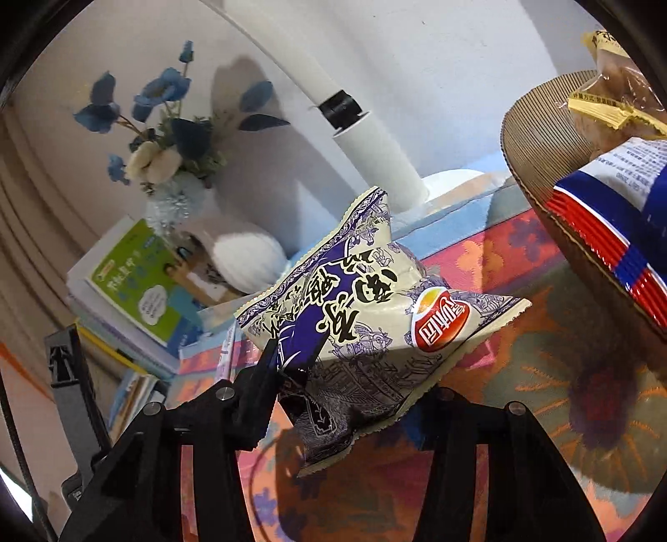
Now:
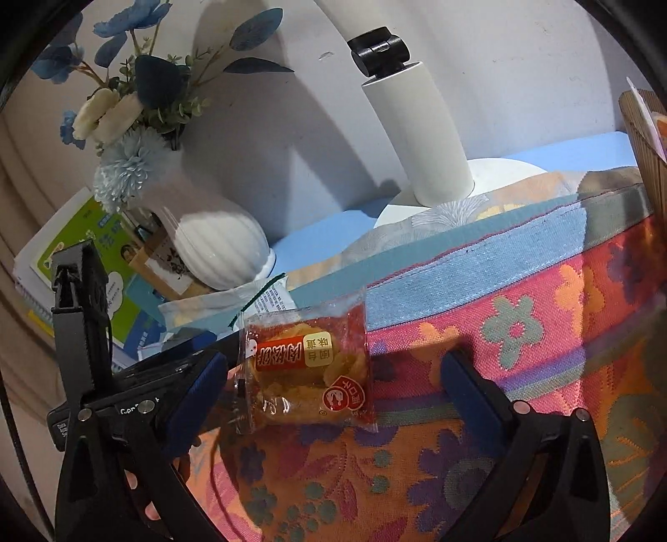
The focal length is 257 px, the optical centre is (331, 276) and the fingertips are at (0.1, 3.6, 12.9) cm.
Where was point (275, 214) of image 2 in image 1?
[290, 233]
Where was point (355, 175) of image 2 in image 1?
[346, 196]
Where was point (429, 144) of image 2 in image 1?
[382, 171]
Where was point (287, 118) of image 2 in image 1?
[290, 159]
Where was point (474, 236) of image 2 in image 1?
[406, 232]
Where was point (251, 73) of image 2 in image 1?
[259, 127]
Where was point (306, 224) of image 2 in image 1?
[314, 238]
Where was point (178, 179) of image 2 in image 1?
[212, 209]
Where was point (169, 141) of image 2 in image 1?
[204, 182]
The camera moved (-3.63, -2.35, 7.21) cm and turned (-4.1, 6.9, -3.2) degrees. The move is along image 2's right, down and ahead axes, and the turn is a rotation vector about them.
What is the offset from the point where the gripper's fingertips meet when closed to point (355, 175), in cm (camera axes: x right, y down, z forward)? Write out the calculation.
In image 1: (346, 196)
Lens distortion: small
Corrected for the turn = (346, 196) rotated by (4.1, -6.9, 3.2) degrees = (320, 176)
Disparity in x = 320 - 355 = -35 px
Pixels from centre = 320 - 331 = -11 px
Depth = (focal length * move right - pixels from centre * move ahead) / disparity = (257 * (-3.63) - (-11) * 7.21) / (-35) = (-932.91 - (-79.31)) / (-35) = -853.6 / (-35) = 24.4 cm
Right of the camera ≈ 2.4 cm
Down from the camera ≈ -10.3 cm
Offset = (right, down, depth) - fingertips = (2.4, -10.3, 24.4) - (0.1, 3.6, 12.9) = (2.3, -13.9, 11.5) cm
Would the fingertips close on that exact spot? no
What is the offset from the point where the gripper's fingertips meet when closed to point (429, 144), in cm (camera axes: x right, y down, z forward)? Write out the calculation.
In image 1: (382, 171)
Lens distortion: too large to triangulate
Depth ≈ 13.6 cm
Right of the camera ≈ 6.1 cm
Down from the camera ≈ -8.3 cm
Offset = (right, down, depth) - fingertips = (6.1, -8.3, 13.6) - (0.1, 3.6, 12.9) = (6.0, -11.9, 0.7) cm
Would the fingertips close on that exact spot? no
